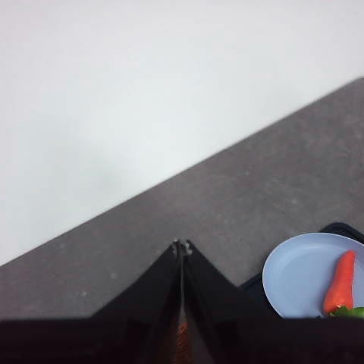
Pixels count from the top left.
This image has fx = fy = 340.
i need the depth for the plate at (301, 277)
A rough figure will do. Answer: 60 cm, roughly.
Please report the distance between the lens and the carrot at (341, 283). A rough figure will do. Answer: The camera is 55 cm from the carrot at (341, 283).
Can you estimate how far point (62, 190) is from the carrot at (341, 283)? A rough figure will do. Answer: Approximately 58 cm.
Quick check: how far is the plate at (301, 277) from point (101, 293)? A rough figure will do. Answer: approx 38 cm
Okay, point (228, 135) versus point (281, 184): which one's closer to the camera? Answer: Point (281, 184), it seems.
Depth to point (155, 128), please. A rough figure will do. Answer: That's 81 cm.
